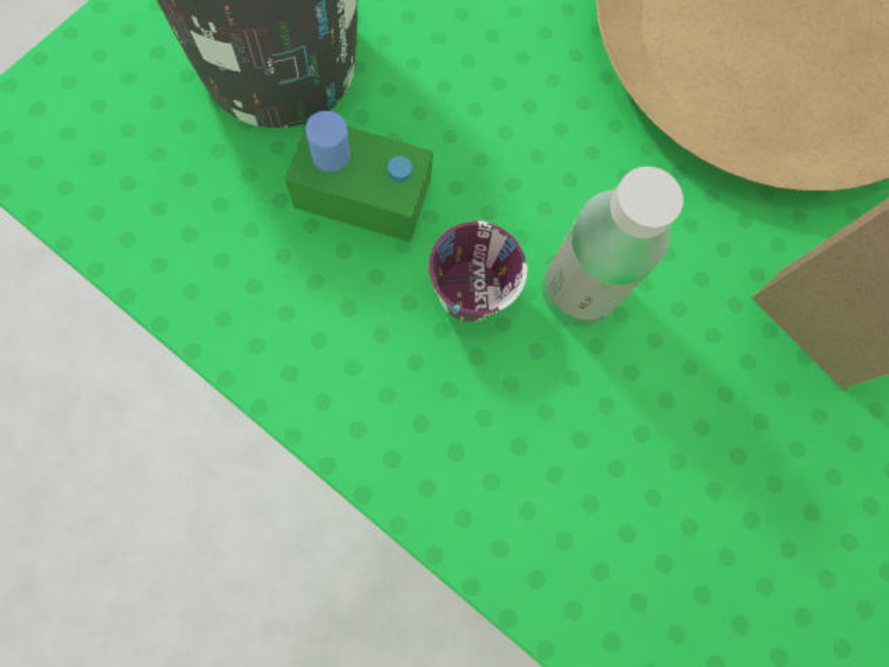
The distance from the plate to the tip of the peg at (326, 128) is 1.1 inches.
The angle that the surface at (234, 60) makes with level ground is 88 deg.
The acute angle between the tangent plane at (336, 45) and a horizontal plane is 87 deg.
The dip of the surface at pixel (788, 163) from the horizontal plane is 27 deg.
